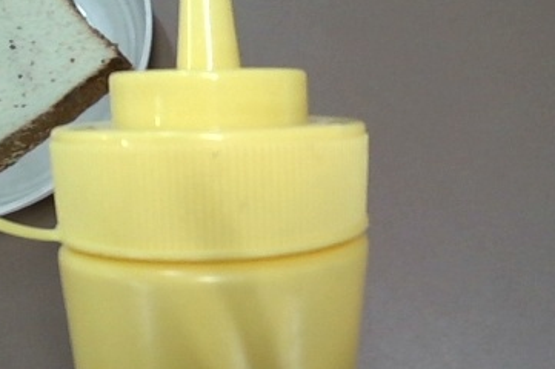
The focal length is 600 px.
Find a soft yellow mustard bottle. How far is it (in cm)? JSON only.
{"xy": [211, 206], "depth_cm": 8.9}
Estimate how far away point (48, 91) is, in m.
0.315
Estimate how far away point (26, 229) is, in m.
0.307
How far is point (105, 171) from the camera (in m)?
0.090
